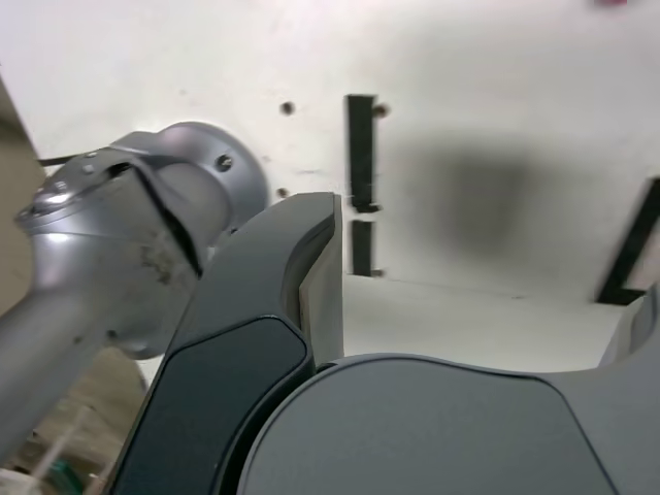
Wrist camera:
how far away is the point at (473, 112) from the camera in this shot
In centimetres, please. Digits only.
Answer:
24.2
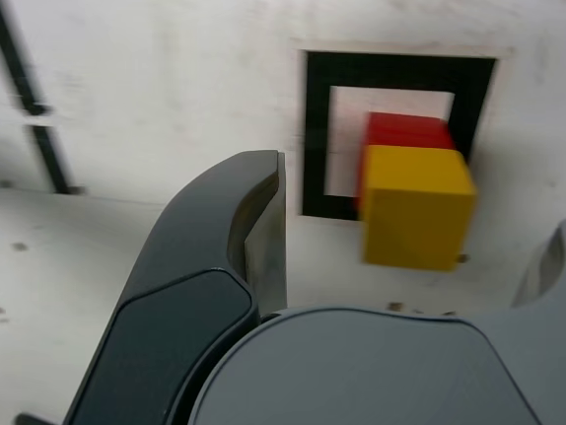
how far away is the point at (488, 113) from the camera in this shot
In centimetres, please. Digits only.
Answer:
19.6
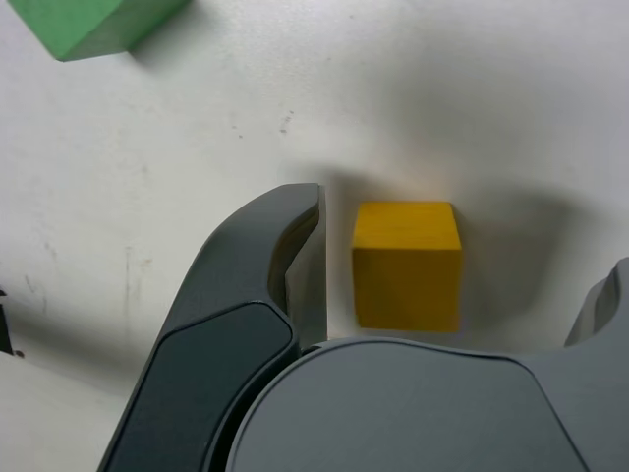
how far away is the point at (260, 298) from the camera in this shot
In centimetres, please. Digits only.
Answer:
7.5
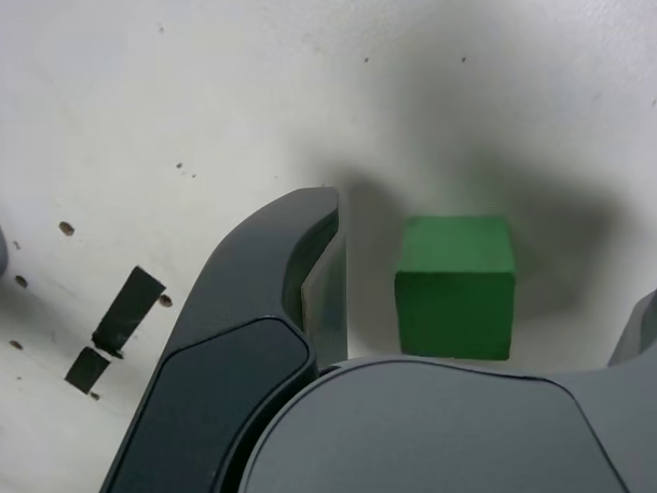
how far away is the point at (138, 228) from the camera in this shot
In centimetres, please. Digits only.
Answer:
20.9
